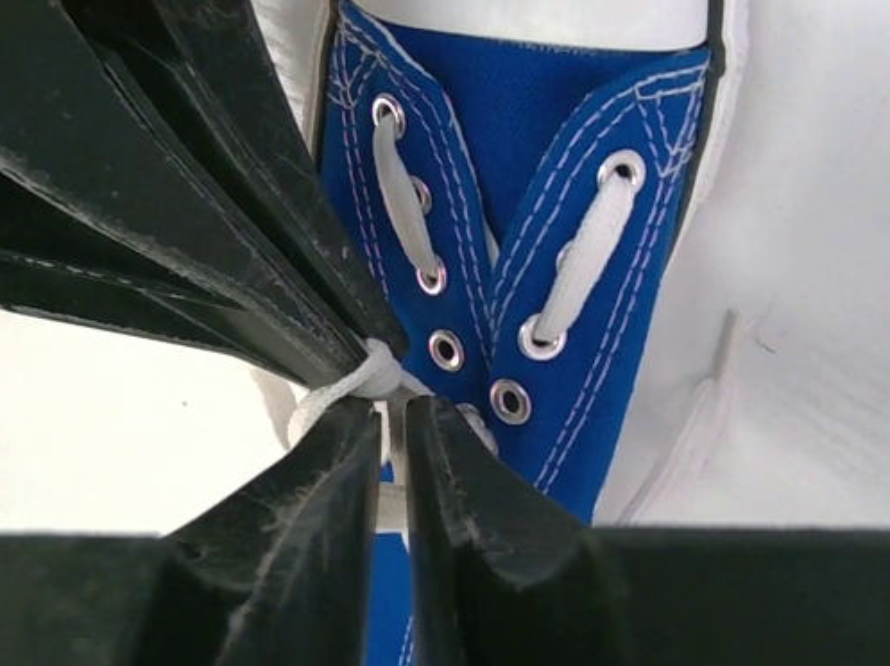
How far sideways must you move the gripper to be aligned with the shoe at column 534, row 67?
Answer:
right by 2.6 cm
Along the approach direction, how far is the shoe at column 534, row 67 past the fingertips?
Answer:
4.2 cm
